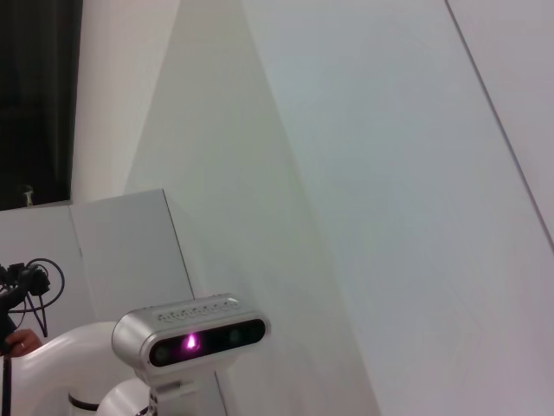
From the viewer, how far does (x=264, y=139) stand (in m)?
0.977

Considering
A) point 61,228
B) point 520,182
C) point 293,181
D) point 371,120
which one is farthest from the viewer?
point 61,228

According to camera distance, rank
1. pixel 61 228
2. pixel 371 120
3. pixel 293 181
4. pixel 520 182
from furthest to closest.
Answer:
pixel 61 228, pixel 293 181, pixel 371 120, pixel 520 182

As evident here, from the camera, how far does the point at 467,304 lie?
2.002 feet

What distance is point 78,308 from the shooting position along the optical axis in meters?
1.344

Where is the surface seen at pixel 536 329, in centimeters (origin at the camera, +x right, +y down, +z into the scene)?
(25.5, 12.1, 53.3)

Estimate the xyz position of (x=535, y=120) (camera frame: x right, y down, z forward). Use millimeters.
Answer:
(232, -82, 486)

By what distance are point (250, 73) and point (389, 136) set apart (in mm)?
413

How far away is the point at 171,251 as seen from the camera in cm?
150.1

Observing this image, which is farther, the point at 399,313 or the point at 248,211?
the point at 248,211

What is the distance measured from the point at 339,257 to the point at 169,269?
0.790 m

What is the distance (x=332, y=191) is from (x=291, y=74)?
208 millimetres

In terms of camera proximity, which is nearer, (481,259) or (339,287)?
(481,259)

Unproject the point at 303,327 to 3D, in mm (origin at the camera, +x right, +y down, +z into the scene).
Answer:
(37, 213, 950)

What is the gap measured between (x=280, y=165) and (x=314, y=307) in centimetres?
25.6

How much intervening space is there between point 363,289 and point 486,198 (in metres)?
0.277

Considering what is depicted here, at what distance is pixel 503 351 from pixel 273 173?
514 millimetres

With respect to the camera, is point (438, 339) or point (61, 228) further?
point (61, 228)

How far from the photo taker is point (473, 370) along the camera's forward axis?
61.4 centimetres

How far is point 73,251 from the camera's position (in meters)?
1.385

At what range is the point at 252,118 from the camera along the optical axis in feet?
3.313

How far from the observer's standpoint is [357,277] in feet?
2.574

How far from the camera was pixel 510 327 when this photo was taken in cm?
56.2
